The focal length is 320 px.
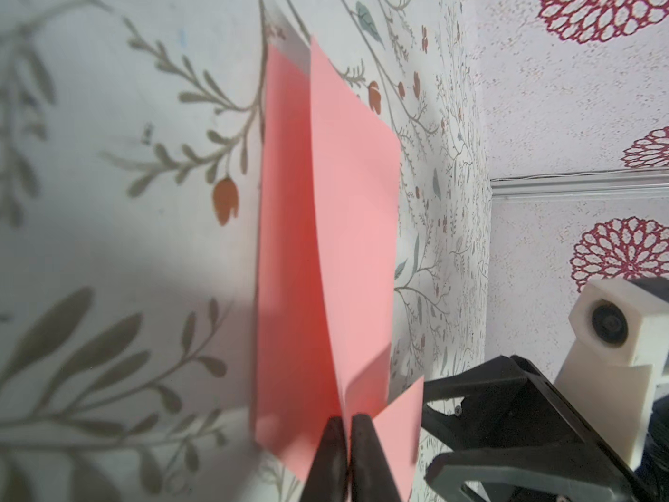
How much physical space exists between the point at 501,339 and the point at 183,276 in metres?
0.80

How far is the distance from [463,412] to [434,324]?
74mm

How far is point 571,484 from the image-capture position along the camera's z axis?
13.2cm

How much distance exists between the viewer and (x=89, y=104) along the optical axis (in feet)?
0.18

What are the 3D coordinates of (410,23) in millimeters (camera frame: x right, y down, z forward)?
(47, -132, 194)

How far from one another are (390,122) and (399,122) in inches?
0.53

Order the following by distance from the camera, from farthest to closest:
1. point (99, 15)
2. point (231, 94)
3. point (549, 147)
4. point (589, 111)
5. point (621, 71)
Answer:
point (549, 147) > point (589, 111) > point (621, 71) > point (231, 94) > point (99, 15)

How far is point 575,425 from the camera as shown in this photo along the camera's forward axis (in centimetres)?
15.9

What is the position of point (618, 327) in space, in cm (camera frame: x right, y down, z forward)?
(13.6, 3.4, 14.4)

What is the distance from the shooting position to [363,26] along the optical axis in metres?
0.14

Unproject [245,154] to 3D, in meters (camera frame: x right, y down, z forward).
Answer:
(-0.023, -0.023, 0.084)

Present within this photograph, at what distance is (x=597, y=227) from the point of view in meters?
0.68

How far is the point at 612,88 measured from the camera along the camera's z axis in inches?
18.28

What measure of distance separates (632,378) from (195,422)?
188 mm

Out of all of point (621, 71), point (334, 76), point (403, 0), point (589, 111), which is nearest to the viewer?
point (334, 76)

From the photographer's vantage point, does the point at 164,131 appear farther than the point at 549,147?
No

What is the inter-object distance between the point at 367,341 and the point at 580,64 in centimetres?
53.3

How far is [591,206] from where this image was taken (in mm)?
689

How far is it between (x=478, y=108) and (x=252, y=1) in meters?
0.50

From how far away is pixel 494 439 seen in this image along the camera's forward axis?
19.6 centimetres

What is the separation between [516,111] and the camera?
1.797 ft

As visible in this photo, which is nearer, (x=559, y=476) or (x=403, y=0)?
(x=559, y=476)

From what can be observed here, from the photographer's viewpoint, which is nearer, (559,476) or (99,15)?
(99,15)
